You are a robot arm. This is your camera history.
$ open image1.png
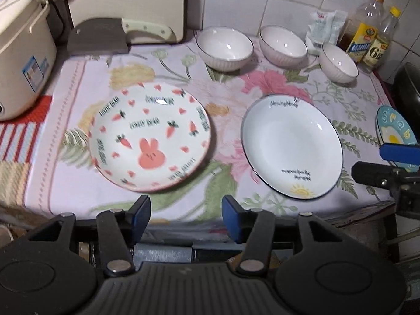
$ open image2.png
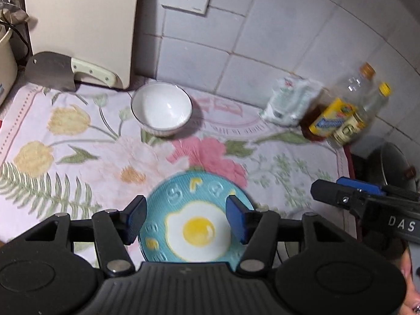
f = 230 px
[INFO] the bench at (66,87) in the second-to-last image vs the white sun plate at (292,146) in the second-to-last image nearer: The white sun plate.
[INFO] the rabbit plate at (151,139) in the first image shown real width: 0.198 m.
